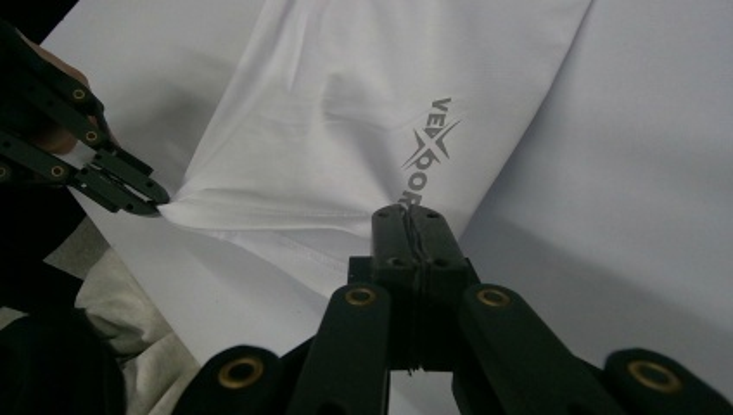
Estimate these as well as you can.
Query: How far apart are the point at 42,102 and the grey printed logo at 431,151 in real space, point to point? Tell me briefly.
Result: About 194 mm apart.
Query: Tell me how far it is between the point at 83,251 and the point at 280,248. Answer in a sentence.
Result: I'd say 1554 mm.
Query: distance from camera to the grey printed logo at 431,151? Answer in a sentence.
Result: Its depth is about 173 mm.
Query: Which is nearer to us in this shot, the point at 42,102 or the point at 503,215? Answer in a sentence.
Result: The point at 503,215 is closer.
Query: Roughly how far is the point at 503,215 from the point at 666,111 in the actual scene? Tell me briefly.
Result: Just about 69 mm.
